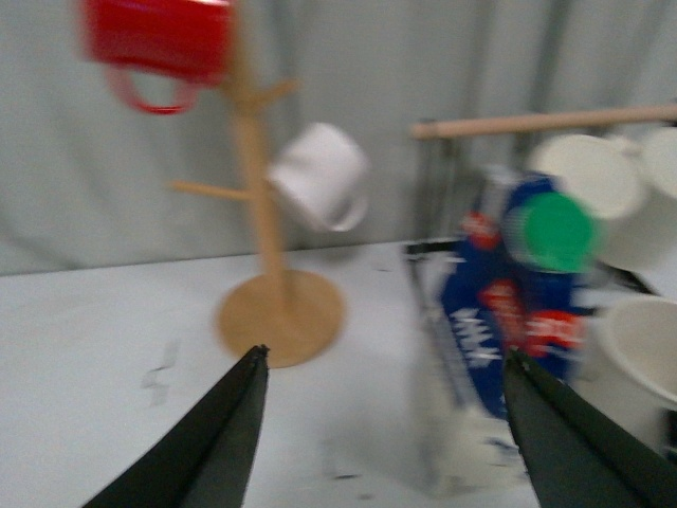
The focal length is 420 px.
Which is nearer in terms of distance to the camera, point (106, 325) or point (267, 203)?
point (267, 203)

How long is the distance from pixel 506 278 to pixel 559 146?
0.171 metres

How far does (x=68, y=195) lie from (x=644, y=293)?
59.2 cm

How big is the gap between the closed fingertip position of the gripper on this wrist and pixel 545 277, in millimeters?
108

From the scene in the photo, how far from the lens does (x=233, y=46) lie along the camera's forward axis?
0.803 feet

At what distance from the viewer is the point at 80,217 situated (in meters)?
0.432

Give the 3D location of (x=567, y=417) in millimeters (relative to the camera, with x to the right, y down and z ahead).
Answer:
(41, 28, 76)

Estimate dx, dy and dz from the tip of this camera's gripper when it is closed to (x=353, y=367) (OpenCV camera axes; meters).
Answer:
(0.005, 0.074, 0.274)

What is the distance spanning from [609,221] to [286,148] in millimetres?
264

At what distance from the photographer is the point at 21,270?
48.1 cm

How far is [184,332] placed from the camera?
42.0cm

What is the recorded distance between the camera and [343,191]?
1.145 ft

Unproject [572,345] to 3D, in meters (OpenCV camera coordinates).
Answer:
(0.101, 0.037, 0.181)

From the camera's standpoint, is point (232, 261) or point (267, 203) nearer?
point (267, 203)

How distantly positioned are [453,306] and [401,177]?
216mm

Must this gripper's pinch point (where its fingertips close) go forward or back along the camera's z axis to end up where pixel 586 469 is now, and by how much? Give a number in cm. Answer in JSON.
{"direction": "back", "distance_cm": 3.0}

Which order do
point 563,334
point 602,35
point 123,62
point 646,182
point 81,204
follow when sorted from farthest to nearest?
point 81,204, point 602,35, point 646,182, point 123,62, point 563,334

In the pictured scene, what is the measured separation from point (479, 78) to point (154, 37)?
0.282 meters

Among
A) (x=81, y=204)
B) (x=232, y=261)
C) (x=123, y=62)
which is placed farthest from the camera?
(x=232, y=261)

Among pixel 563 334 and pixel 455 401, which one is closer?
pixel 563 334

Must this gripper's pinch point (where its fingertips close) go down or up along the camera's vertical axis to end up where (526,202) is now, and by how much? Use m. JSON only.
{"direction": "up", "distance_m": 0.047}

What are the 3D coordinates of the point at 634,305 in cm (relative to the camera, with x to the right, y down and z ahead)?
(21.0, 3.2, 29.7)

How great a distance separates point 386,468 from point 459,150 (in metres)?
0.283

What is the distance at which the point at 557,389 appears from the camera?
0.082 meters

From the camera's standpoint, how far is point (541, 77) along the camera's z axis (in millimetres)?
391

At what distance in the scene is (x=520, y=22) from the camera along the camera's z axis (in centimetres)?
35.7

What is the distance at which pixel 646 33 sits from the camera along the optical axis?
36.6 cm
